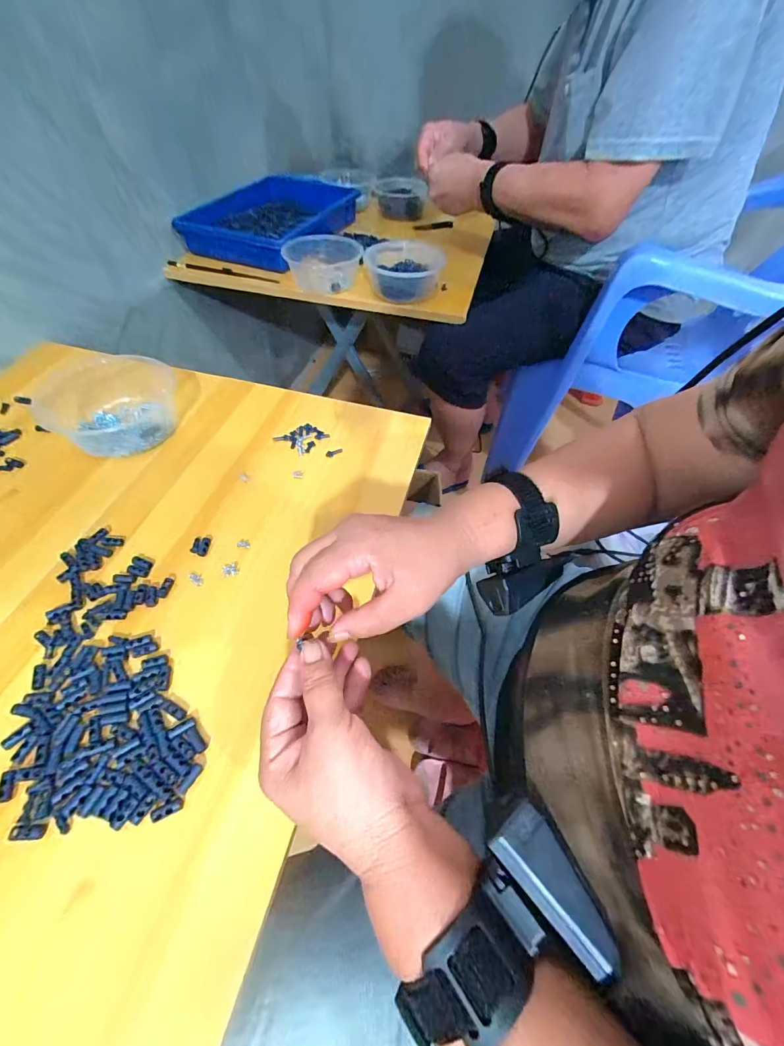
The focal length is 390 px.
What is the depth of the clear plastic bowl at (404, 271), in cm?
69.8
